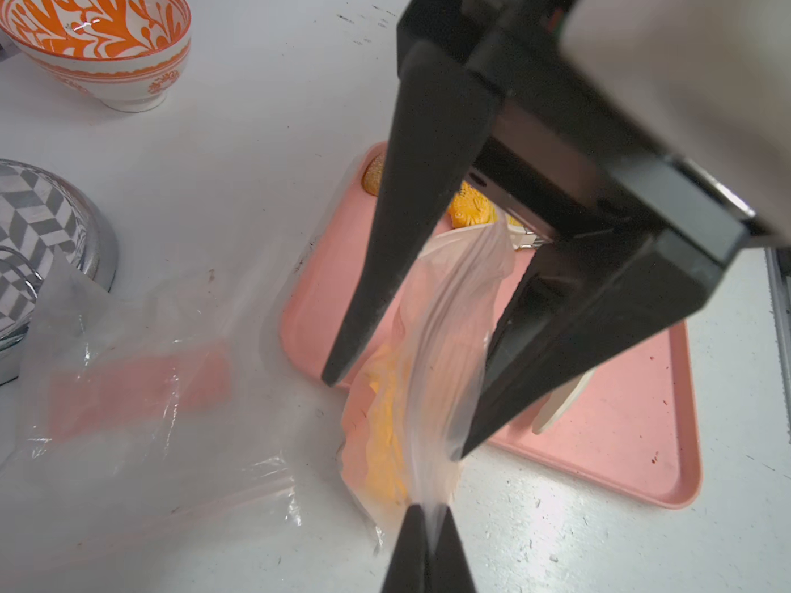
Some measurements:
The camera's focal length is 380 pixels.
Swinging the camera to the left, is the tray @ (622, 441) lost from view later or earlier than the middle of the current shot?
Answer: earlier
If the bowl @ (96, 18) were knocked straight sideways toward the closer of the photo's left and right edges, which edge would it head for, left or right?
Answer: left
